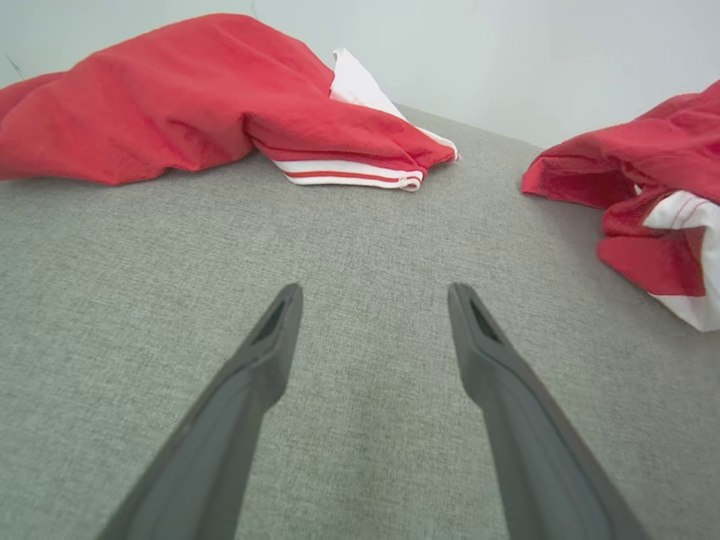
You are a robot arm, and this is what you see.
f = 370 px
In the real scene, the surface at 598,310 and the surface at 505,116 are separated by 18 inches, point to point.
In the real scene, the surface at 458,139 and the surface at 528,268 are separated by 7 inches, point to point.
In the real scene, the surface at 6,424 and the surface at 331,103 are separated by 8 inches, point to point.
